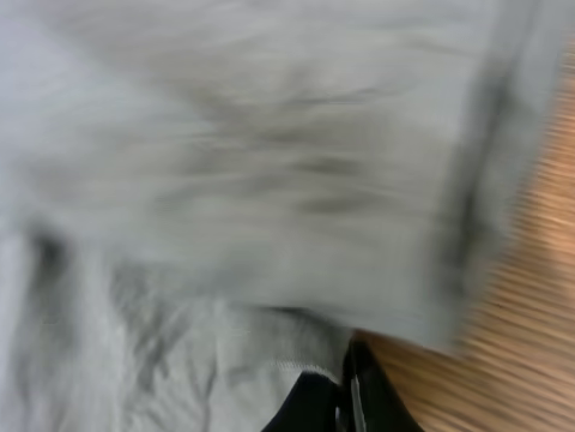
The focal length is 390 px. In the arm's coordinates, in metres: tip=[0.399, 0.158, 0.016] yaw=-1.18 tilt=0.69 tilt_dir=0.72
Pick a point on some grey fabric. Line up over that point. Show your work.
Grey fabric: at (262, 155)
Where the gripper would land: (364, 346)
Error right in the picture ≈ -0.039 m
Error up in the picture ≈ 0.066 m
Picture right, in the arm's axes = (cos(yaw), sin(yaw)) = (cos(-1.18), sin(-1.18)) = (0.381, -0.925)
Picture up, in the arm's axes = (-sin(yaw), cos(yaw)) = (0.925, 0.381)
Move = error right * picture right + error up * picture up = -0.039 * (0.381, -0.925) + 0.066 * (0.925, 0.381) = (0.046, 0.061) m
Target = tip + move = (0.399, 0.158) + (0.046, 0.061) = (0.445, 0.219) m
Length of the move = sqrt(0.046^2 + 0.061^2) = 0.076 m
Already lined up (within 0.02 m)? 0.076 >= 0.02, so no
